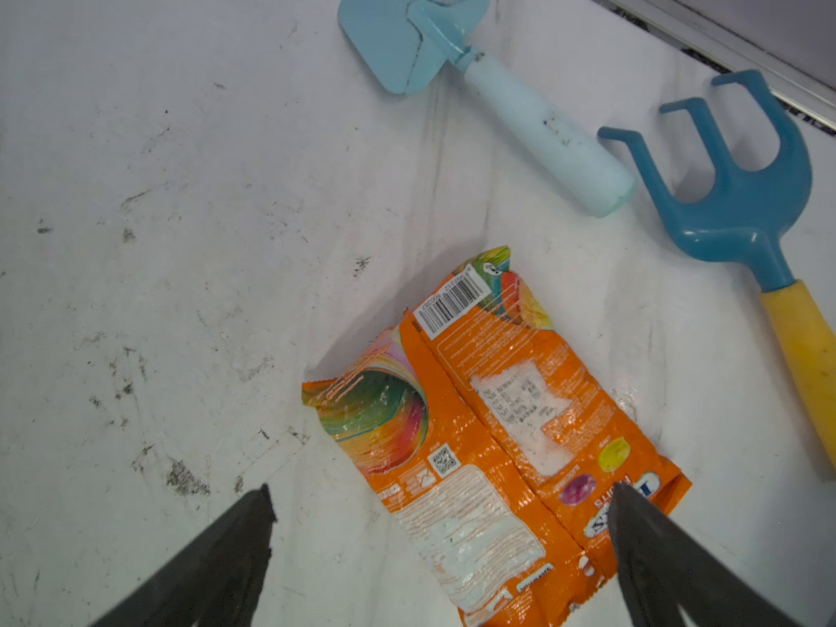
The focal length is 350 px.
If the arm must grab whichever item is horizontally nearer the right edge of the image, which does it take, the light blue toy shovel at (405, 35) or the orange packet at (575, 445)?
A. the light blue toy shovel B. the orange packet
-> B.
If the light blue toy shovel drifted to the left in the image, would it gain clearance from the orange packet at (575, 445)?
A. yes B. no
-> A.
If the photo is trimmed a little at a time from the top, which of the orange packet at (575, 445) or the light blue toy shovel gets cut off first?
A. the orange packet B. the light blue toy shovel
-> B.
